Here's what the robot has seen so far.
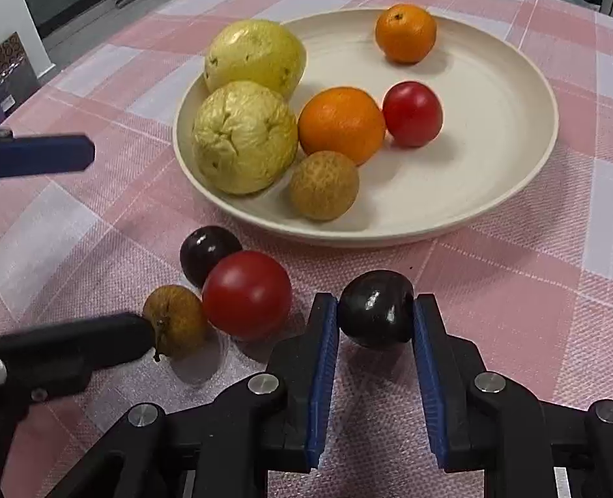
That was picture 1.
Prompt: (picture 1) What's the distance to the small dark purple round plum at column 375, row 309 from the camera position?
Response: 0.11 m, roughly.

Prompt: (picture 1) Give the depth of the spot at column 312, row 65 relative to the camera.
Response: Looks like 0.24 m.

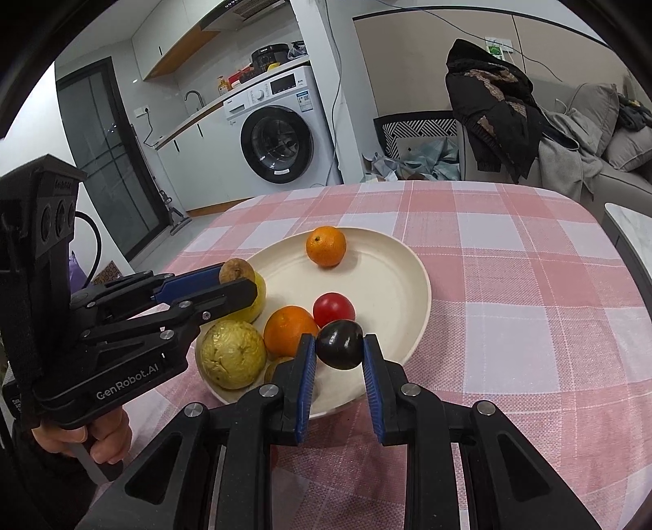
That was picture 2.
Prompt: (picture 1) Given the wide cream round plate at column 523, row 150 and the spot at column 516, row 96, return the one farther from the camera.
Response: The more distant is the spot at column 516, row 96.

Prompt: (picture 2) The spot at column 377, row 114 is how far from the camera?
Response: It's 1.41 m away.

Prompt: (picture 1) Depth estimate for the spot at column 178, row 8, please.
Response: It's roughly 0.38 m from the lens.

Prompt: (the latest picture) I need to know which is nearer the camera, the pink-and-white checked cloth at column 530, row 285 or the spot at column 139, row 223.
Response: Should be the pink-and-white checked cloth at column 530, row 285.

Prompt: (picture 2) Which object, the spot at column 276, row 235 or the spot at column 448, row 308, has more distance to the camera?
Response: Looks like the spot at column 276, row 235.

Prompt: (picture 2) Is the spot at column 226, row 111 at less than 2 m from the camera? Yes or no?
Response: Yes

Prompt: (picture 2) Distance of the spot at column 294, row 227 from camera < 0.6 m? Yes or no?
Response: Yes

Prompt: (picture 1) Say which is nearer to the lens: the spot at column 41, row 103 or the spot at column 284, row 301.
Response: The spot at column 284, row 301, I think.

